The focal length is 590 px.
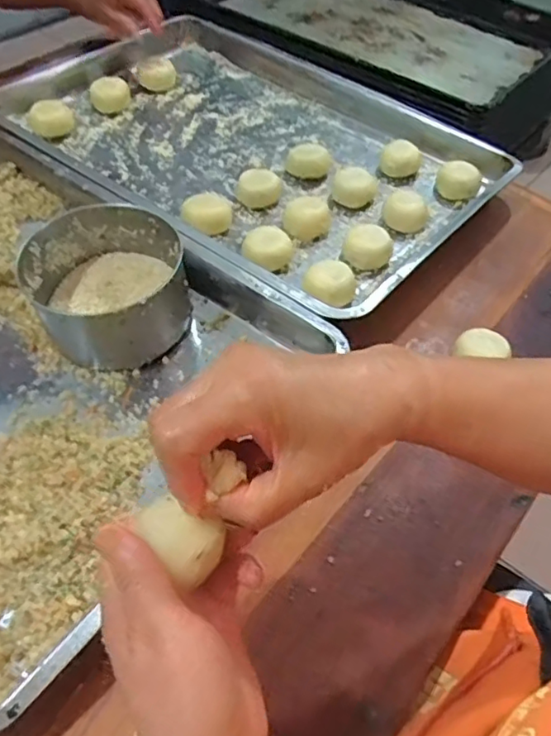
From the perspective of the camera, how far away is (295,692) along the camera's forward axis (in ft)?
1.28

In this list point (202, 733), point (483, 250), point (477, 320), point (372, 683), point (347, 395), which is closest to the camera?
point (202, 733)

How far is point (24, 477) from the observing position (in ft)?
1.52

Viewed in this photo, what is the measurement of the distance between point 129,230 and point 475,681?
47.9 centimetres

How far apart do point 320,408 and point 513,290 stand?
46.6cm

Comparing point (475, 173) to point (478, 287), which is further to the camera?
point (475, 173)

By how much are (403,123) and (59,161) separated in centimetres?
44.0

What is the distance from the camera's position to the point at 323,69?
852 millimetres

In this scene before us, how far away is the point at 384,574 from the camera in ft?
1.45

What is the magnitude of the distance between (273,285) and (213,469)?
1.022 ft

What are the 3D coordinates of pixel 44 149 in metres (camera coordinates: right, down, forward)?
(-0.263, -0.249, 0.691)

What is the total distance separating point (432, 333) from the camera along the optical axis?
0.60 m

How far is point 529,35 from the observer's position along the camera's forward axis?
3.302 ft

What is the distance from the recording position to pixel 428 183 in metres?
0.75

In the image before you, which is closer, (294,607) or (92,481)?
(294,607)

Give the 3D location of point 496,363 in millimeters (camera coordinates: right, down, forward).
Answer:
(128, -2, 334)

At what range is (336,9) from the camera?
3.492 feet

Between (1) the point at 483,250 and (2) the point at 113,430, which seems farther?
(1) the point at 483,250

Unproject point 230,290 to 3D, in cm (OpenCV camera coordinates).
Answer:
(-4.2, -7.3, 56.6)

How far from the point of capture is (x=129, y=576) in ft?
0.87

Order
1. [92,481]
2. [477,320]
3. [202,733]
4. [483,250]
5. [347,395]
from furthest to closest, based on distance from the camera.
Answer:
[483,250], [477,320], [92,481], [347,395], [202,733]

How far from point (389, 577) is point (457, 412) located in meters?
0.19

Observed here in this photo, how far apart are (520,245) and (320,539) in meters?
0.45
